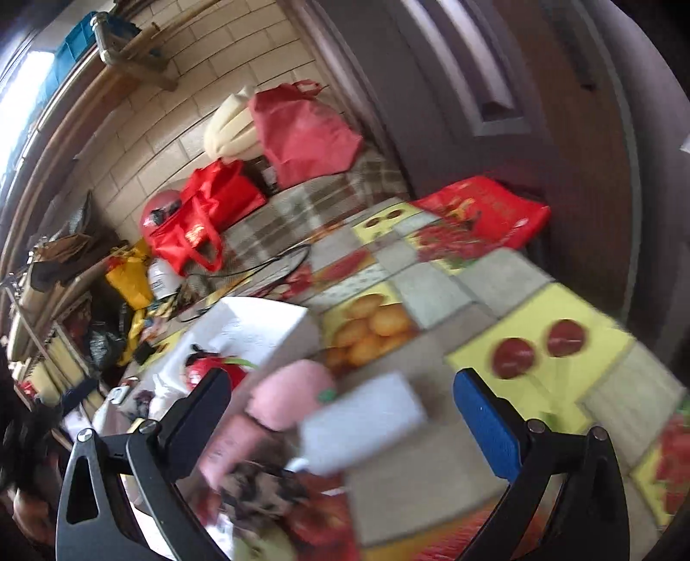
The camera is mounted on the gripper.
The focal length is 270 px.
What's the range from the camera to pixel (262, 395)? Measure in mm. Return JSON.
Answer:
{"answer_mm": 196}
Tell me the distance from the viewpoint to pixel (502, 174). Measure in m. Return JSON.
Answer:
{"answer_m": 0.511}
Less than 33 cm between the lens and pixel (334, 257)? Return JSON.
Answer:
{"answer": false}
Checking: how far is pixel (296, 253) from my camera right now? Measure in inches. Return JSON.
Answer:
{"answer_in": 23.9}
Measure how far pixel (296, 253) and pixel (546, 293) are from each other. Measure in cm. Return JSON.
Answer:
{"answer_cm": 52.1}
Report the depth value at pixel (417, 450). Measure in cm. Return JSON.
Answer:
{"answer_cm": 14.4}
